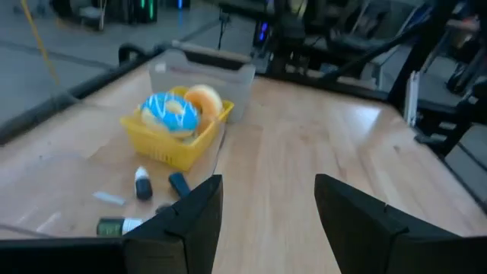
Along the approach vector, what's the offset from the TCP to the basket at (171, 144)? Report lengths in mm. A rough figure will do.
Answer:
206
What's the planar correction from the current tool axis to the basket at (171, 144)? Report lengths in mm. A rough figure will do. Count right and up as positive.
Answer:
[-108, -62]
